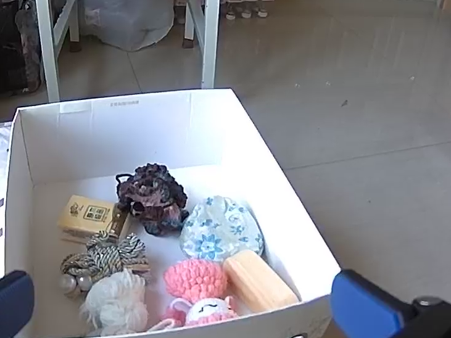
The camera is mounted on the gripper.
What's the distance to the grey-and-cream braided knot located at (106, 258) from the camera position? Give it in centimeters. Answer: around 44.6 centimeters
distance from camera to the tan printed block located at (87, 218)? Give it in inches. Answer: around 19.6 inches
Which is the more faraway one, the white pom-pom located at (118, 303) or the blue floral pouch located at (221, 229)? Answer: the blue floral pouch
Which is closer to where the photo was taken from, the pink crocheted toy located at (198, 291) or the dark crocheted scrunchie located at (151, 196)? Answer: the pink crocheted toy
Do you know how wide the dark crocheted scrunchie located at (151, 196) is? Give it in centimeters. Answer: around 7.7 centimeters
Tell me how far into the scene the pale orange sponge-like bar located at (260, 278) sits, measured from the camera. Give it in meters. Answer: around 0.425 meters
